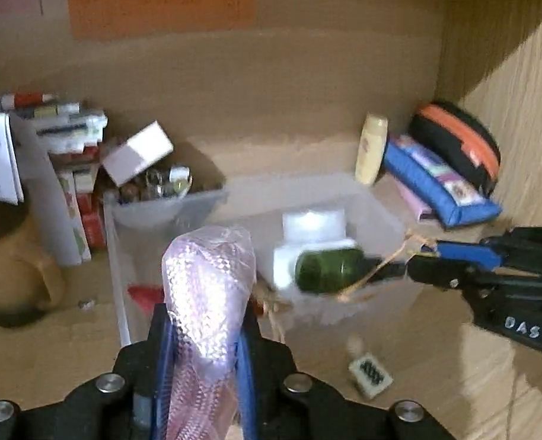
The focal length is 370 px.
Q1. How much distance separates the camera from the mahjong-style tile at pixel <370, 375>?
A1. roughly 26.4cm

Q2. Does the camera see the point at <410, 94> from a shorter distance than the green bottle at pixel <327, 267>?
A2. no

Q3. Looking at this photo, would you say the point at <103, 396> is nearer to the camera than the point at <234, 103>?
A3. yes

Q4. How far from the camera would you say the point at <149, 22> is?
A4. roughly 33.8cm

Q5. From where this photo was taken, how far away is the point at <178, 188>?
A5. roughly 37.6cm

